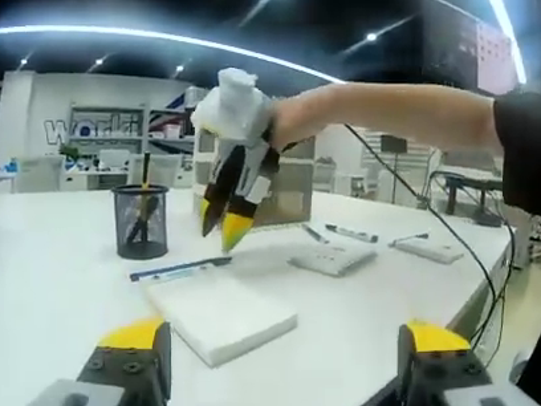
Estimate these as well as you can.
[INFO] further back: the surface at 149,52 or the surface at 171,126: the surface at 171,126
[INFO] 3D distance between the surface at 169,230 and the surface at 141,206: 18.2 cm
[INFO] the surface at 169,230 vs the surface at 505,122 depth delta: 29.5 cm
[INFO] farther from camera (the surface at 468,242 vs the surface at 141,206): the surface at 468,242
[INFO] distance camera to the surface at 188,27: 318.2 cm
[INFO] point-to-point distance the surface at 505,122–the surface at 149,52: 500.0 cm
